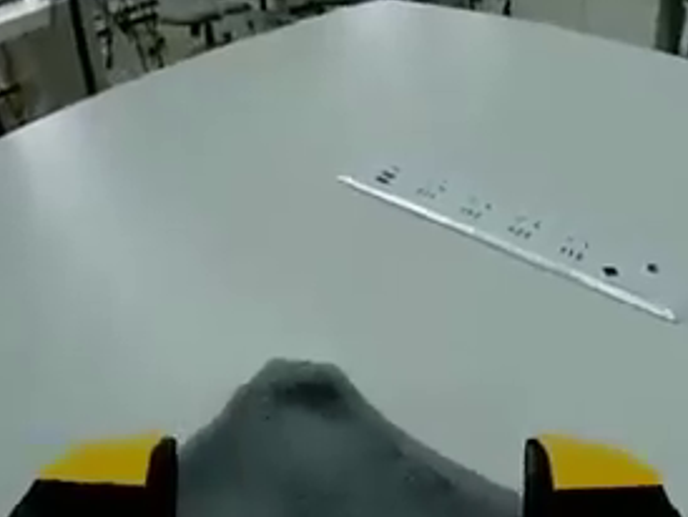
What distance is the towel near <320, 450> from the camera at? About 236mm.
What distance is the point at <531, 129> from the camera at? About 503mm.
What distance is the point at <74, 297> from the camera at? About 346mm.
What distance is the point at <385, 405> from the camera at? About 268mm.
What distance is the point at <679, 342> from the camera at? About 275mm.
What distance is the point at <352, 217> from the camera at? About 402mm.
